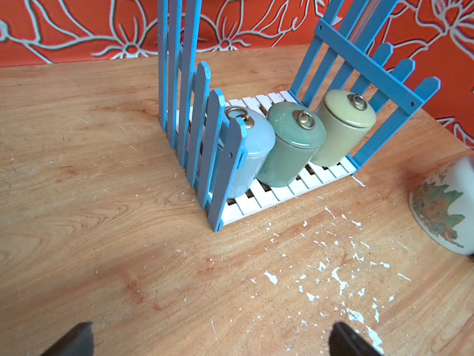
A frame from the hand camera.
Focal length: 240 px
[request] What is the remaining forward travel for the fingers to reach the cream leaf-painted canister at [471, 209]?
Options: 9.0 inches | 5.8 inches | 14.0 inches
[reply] 9.0 inches
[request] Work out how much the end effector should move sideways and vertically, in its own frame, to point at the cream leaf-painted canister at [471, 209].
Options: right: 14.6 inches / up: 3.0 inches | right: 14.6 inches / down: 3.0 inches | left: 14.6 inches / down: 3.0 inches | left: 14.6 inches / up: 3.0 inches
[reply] right: 14.6 inches / down: 3.0 inches
